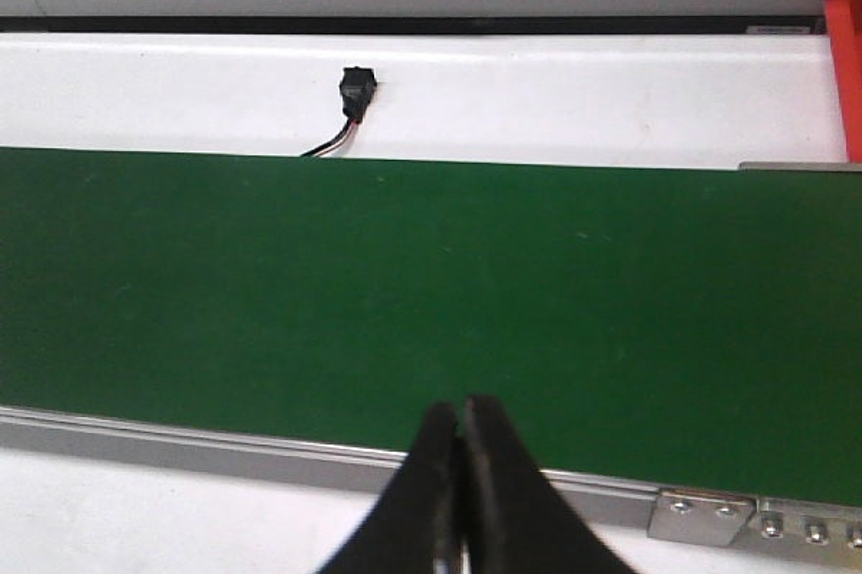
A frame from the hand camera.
To be in line with the small black connector at x=356, y=88, the fingertips should slide 7.3 cm to the left.
The forward distance from the fingertips along the tool axis to the small black connector at x=356, y=88 is 38.8 cm.
From the hand camera's perspective, the small black connector at x=356, y=88 is offset from the gripper centerline by 1.3 cm up.
